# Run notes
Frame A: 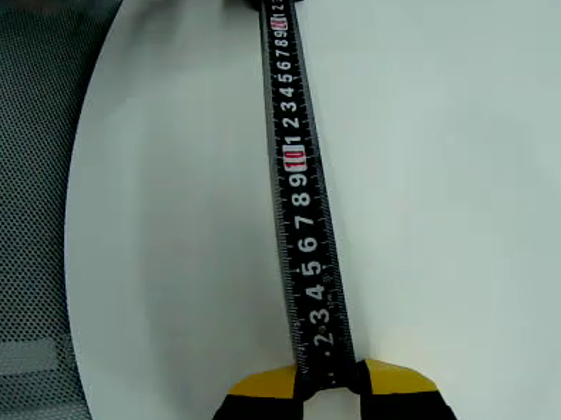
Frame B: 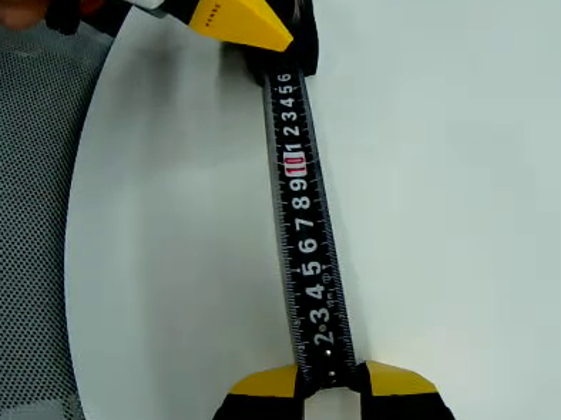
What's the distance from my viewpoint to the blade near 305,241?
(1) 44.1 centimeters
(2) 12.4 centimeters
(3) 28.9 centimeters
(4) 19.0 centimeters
(2)
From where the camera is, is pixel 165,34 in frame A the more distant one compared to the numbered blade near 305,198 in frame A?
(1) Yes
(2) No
(1)
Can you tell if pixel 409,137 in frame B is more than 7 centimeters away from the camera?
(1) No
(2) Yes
(2)
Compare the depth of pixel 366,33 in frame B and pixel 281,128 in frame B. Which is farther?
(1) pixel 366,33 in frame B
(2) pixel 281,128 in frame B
(1)
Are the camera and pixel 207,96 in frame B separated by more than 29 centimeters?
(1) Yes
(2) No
(2)
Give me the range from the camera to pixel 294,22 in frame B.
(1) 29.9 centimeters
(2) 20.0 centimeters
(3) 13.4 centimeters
(3)
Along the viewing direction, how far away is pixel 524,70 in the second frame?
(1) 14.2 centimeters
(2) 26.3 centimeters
(1)
